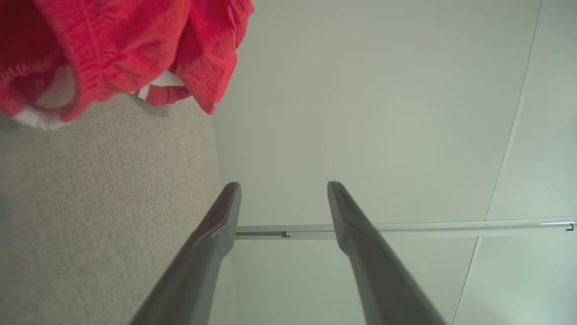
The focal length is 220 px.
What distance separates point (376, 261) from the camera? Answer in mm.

Somewhere near 65 millimetres.

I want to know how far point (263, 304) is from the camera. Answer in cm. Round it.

About 95 centimetres.

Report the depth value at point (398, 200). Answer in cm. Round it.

About 78 centimetres from the camera.

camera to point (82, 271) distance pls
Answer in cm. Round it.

Approximately 14 centimetres.

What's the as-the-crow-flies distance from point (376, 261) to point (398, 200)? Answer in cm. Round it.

Approximately 81 centimetres.

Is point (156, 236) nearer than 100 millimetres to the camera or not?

No

